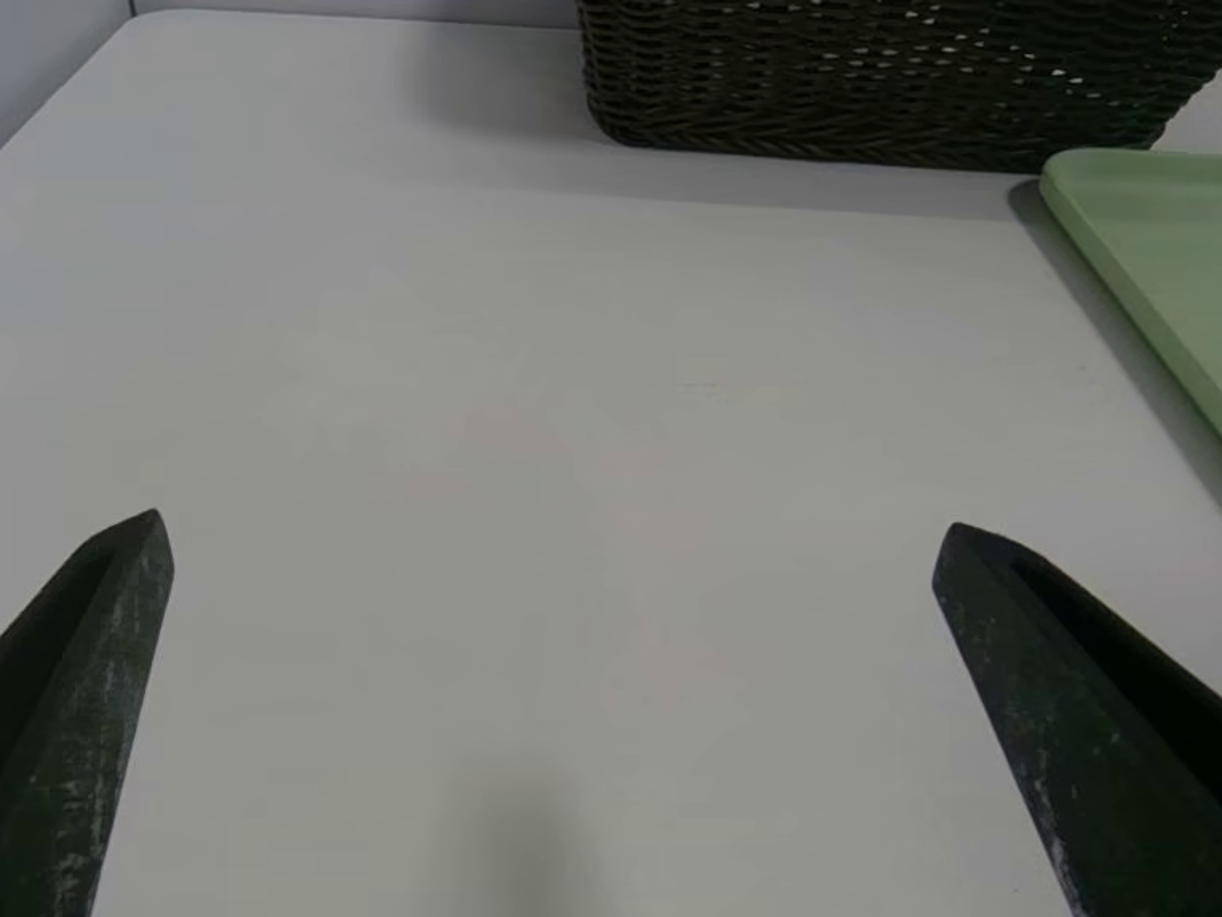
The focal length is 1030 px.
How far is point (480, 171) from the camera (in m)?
0.42
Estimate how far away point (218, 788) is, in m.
0.20
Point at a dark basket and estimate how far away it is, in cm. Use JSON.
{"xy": [887, 82], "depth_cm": 40.4}
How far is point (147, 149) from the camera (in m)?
0.43
